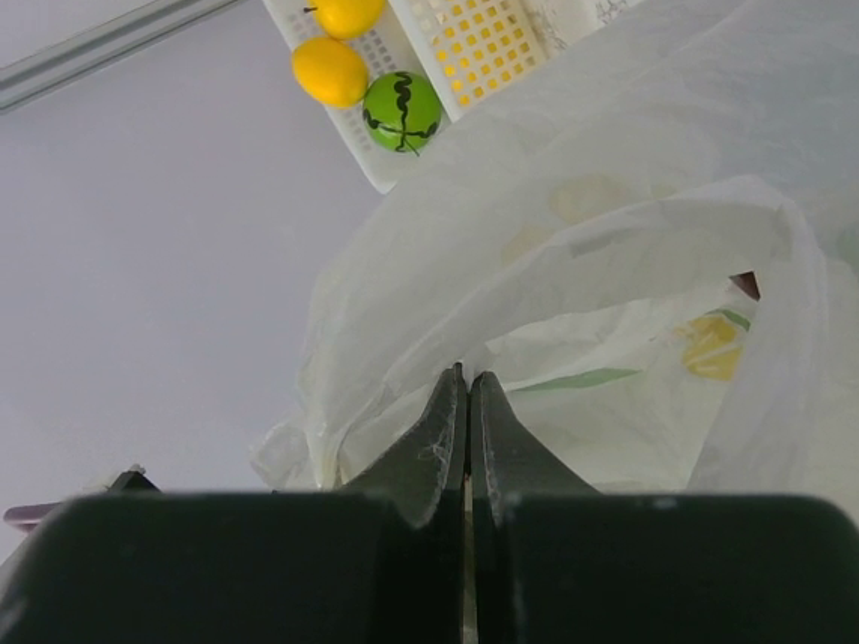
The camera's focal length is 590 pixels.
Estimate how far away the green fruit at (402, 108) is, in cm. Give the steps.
Physical span: about 8.1 cm
Edge pixels: (398, 151), (407, 72)
Span in pixels = sqrt((407 - 398)^2 + (151 - 72)^2) = 80 px
Depth = focal length * physical span / span in pixels = 590 * 8.1 / 80 = 59.7 cm
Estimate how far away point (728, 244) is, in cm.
19.5
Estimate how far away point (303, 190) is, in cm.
74.4
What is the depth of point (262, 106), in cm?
72.2
